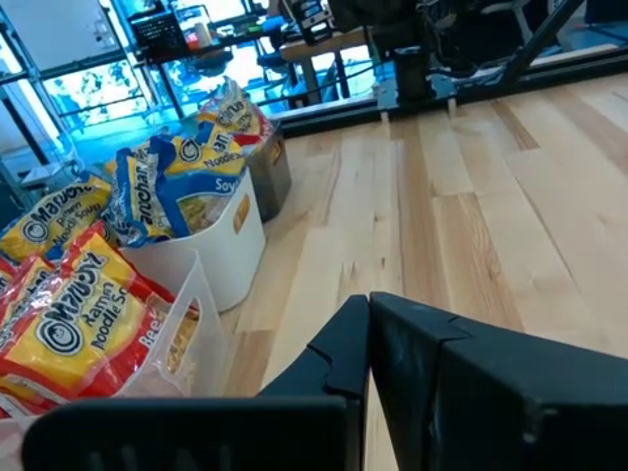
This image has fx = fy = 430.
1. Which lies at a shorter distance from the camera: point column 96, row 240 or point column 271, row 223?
Point column 96, row 240
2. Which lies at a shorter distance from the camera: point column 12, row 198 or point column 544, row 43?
Point column 544, row 43
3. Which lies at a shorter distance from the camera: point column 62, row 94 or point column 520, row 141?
Point column 520, row 141
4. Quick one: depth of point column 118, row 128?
352.1 centimetres
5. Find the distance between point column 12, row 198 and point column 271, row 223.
255.3 centimetres
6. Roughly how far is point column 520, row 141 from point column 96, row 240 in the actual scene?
46.7 centimetres
